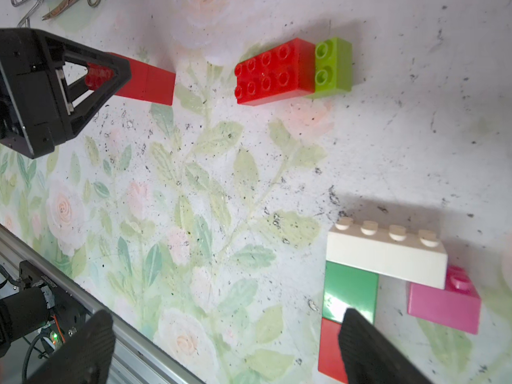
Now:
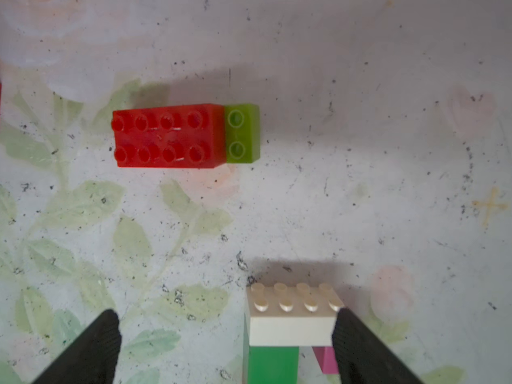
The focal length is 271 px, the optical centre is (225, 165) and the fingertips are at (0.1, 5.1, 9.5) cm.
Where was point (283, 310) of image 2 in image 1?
[363, 233]
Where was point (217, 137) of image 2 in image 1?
[304, 67]
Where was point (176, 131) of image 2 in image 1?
[271, 65]
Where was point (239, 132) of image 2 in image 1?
[324, 61]
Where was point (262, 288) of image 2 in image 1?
[350, 220]
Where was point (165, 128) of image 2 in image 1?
[265, 65]
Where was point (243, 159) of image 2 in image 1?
[327, 84]
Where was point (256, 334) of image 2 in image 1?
[333, 248]
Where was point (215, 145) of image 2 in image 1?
[301, 73]
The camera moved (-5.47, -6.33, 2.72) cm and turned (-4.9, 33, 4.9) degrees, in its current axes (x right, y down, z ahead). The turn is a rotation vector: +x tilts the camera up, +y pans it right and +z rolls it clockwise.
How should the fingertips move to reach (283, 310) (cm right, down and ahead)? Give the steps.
In image 1: (363, 233)
Lens distortion: small
With the camera's turn undone = (363, 233) rotated by (4.9, -33, -4.9) degrees = (199, 198)
Parallax in y = 198 − 310 = -112 px
Pixels from centre = 198 − 165 = 33 px
Depth = (focal length × move down − pixels from centre × move ahead) / parallax = (271 × (-6.33) − 33 × 2.72) / (-112) = (-1715.43 − 89.76) / (-112) = -1805.19 / (-112) = 16.1 cm
Right of the camera ≈ 3.4 cm
Down from the camera ≈ 8.0 cm
Offset = (right, down, depth) − fingertips = (3.4, 8.0, 16.1) − (0.1, 5.1, 9.5) = (3.3, 2.9, 6.6) cm
Between the fingers? no
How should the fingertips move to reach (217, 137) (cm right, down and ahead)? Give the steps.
In image 1: (304, 67)
Lens distortion: small
With the camera's turn undone = (304, 67) rotated by (4.9, -33, -4.9) degrees = (133, 38)
Parallax in y = 38 − 137 = -99 px
Pixels from centre = 38 − 165 = -127 px
Depth = (focal length × move down − pixels from centre × move ahead) / parallax = (271 × (-6.33) − (-127) × 2.72) / (-99) = (-1715.43 − (-345.44)) / (-99) = -1369.99 / (-99) = 13.8 cm
Right of the camera = (x − centre x) × depth / focal length = (217 − 225) × 13.8 / 271 = -0.4 cm
Down from the camera = (y − centre y) × depth / focal length = (137 − 165) × 13.8 / 271 = -1.4 cm
Offset = (right, down, depth) − fingertips = (-0.4, -1.4, 13.8) − (0.1, 5.1, 9.5) = (-0.5, -6.5, 4.3) cm
Between the fingers? no
